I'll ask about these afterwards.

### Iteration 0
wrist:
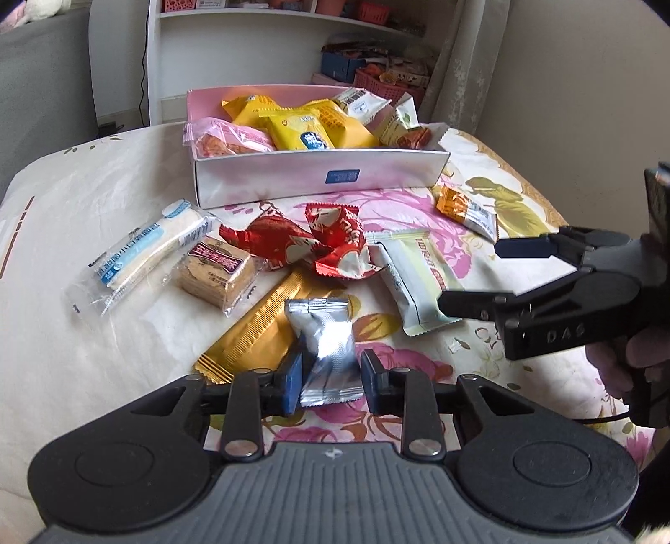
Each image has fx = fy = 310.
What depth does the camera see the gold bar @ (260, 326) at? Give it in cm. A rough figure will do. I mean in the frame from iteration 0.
17

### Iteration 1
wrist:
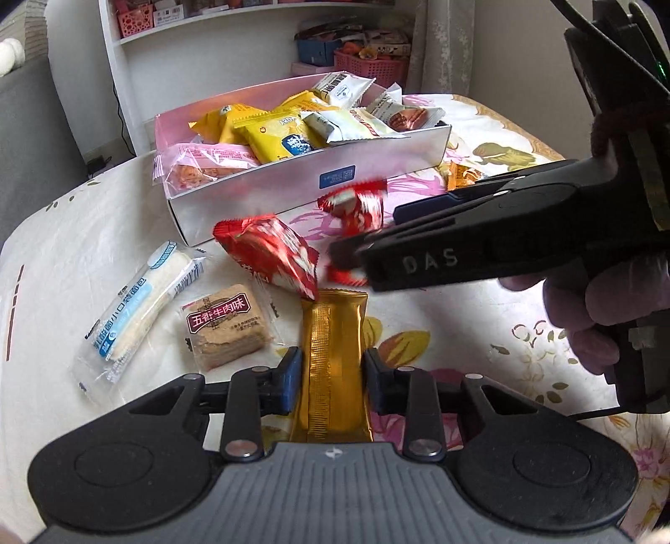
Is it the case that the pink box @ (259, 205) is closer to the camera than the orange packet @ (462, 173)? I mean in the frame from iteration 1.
Yes.
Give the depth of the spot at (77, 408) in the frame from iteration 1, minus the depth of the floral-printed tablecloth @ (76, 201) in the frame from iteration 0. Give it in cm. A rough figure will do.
-7
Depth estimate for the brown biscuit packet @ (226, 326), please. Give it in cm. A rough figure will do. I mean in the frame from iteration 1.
15
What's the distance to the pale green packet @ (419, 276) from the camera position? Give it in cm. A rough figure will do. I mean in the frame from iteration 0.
21
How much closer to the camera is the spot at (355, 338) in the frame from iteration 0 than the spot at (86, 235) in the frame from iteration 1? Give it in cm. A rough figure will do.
3
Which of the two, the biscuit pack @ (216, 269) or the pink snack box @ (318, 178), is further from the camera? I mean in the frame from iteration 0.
pink snack box
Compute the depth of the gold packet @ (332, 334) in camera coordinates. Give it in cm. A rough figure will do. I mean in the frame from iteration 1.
14
